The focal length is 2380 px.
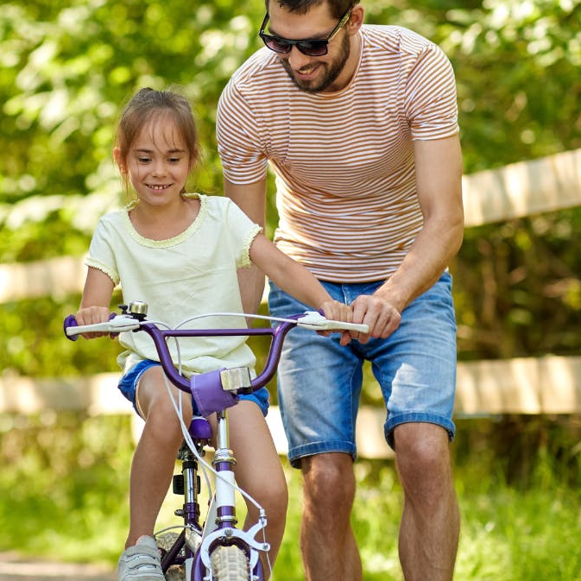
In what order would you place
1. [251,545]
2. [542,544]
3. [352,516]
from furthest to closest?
[352,516], [542,544], [251,545]

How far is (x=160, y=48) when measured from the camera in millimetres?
13418

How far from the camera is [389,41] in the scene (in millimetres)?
6780

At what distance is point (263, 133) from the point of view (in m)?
6.88

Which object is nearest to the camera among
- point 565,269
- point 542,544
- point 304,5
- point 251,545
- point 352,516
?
point 251,545

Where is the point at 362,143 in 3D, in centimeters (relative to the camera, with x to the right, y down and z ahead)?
(20, -42, 677)

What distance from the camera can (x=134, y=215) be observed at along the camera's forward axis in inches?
259

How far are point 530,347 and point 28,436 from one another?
607 cm

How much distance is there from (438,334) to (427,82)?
0.70 m

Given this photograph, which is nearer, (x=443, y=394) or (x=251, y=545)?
(x=251, y=545)

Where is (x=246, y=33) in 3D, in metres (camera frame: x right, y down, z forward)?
(-0.20, -1.18, 10.93)

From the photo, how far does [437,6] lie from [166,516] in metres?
2.79

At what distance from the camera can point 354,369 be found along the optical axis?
6.98m

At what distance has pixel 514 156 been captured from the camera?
1146cm

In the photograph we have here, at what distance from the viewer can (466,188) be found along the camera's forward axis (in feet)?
31.8

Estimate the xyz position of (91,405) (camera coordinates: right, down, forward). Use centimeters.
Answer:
(-110, 64, 1325)

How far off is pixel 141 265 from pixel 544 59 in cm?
378

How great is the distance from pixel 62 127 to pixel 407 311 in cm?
674

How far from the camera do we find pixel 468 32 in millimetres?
9910

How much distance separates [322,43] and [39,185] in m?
9.58

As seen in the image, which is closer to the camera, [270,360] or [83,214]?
[270,360]

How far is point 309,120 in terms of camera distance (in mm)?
6834

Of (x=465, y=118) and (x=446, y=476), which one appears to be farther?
(x=465, y=118)
